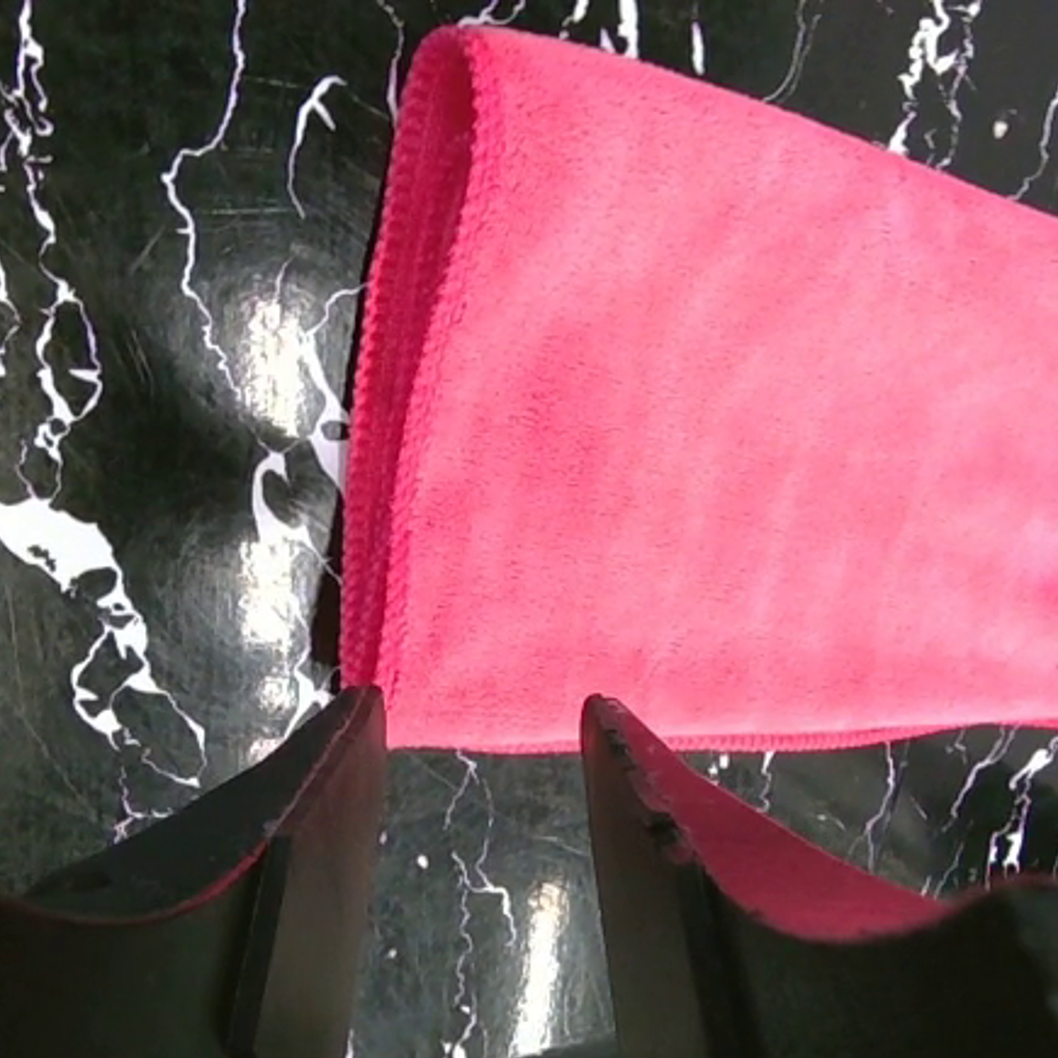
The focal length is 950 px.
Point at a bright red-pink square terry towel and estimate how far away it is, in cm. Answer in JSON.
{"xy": [760, 431], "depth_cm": 23.9}
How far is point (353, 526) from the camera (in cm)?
21.6
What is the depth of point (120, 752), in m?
0.21
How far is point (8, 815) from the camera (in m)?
0.21
